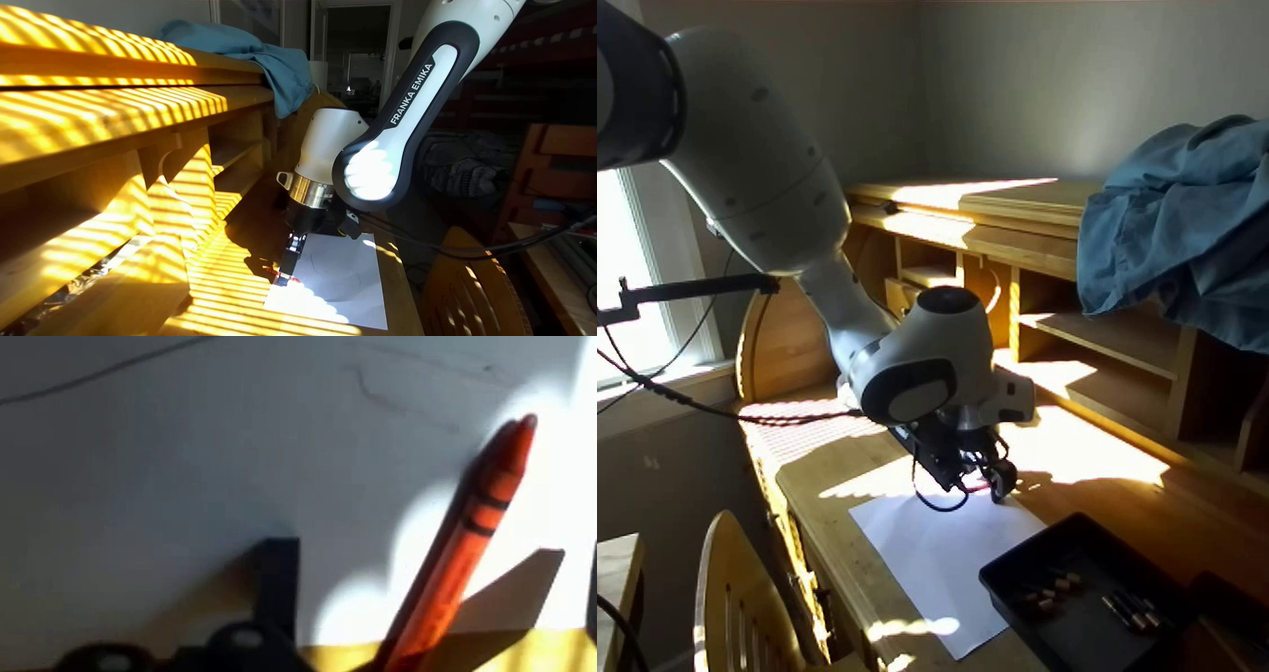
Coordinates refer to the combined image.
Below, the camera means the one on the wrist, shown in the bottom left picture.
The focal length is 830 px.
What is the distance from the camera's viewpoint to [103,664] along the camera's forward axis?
11.3 centimetres

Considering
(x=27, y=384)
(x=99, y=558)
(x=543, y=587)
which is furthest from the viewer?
(x=543, y=587)

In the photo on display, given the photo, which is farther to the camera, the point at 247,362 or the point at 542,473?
the point at 542,473

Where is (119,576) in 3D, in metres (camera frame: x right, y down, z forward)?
(-0.035, 0.014, 0.161)

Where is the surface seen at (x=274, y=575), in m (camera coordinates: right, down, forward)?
(-0.004, 0.013, 0.147)

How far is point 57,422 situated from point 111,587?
3.8 cm

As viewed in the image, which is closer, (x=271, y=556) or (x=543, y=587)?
(x=271, y=556)

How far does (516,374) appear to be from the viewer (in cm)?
14.6

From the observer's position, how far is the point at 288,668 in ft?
0.379

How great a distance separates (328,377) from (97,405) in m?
0.039

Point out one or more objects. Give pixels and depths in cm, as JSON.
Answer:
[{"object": "red crayon", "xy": [452, 565], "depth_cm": 16.1}]

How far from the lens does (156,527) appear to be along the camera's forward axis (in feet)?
0.507

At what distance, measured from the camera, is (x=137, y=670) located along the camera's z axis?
113 millimetres

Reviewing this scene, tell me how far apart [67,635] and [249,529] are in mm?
44

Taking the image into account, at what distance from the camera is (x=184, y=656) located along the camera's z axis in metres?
0.127

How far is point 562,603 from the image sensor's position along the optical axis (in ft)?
0.599

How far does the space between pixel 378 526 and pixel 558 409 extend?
1.58 inches

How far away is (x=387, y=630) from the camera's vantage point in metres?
0.180
